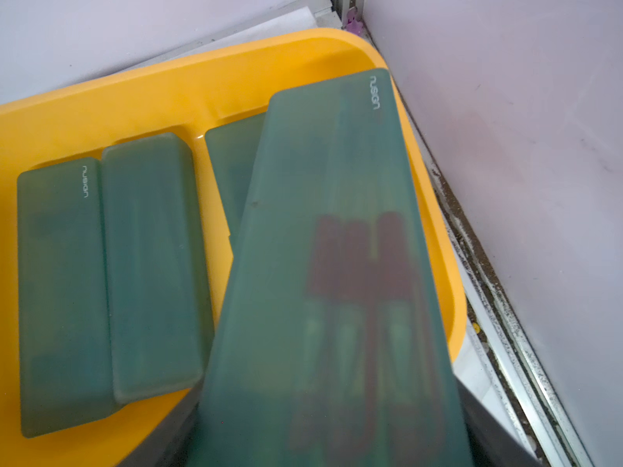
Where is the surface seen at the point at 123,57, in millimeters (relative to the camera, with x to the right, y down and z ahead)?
(-201, -177, 287)

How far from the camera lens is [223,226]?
23.4 cm

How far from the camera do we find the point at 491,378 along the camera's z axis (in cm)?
21.9

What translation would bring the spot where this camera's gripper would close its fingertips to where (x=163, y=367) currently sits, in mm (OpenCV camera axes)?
(-113, 42, 103)

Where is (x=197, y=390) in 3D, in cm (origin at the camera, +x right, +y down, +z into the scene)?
(-3.5, 4.5, 8.3)

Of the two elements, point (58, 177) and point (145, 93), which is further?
point (58, 177)

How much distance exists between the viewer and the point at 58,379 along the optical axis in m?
0.20

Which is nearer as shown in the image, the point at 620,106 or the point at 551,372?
the point at 620,106

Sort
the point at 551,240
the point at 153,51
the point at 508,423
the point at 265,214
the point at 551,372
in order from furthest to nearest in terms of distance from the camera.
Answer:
the point at 153,51 → the point at 551,372 → the point at 508,423 → the point at 551,240 → the point at 265,214

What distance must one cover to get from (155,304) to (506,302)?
321 mm

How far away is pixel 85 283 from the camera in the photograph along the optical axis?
0.699ft

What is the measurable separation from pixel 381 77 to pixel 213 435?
14.7 centimetres

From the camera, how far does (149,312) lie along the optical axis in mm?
206

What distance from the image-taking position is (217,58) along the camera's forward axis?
0.19 m

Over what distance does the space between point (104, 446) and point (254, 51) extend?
0.923 feet

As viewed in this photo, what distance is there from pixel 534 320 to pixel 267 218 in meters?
0.27

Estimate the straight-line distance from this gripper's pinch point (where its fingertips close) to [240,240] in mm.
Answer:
56

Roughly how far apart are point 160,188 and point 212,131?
0.201 feet

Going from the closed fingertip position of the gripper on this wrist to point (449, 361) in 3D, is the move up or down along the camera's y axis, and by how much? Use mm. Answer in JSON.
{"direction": "up", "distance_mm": 21}

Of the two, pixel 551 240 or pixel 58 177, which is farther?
pixel 58 177

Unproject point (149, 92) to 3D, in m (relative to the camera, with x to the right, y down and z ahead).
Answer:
(-0.121, -0.099, 0.200)

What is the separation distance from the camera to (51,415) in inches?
7.81

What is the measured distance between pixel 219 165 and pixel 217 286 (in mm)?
95

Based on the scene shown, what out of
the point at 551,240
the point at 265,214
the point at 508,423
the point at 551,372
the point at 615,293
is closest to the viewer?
the point at 265,214

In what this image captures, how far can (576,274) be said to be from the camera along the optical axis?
0.592 ft

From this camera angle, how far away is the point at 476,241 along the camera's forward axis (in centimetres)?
27.2

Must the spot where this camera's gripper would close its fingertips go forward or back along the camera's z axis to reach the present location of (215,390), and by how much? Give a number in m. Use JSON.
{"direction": "back", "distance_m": 0.027}
